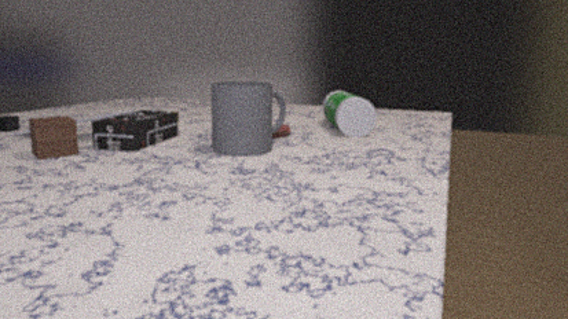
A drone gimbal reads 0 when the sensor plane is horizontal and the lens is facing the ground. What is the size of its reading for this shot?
76 degrees.

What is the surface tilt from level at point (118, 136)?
90 degrees.

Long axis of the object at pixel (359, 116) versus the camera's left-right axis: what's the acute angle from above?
85 degrees.

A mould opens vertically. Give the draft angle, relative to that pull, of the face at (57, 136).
0 degrees.

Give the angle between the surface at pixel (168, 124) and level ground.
90 degrees.

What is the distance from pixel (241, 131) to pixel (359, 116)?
224 mm.

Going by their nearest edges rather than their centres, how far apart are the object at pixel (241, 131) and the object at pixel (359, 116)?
94 mm.

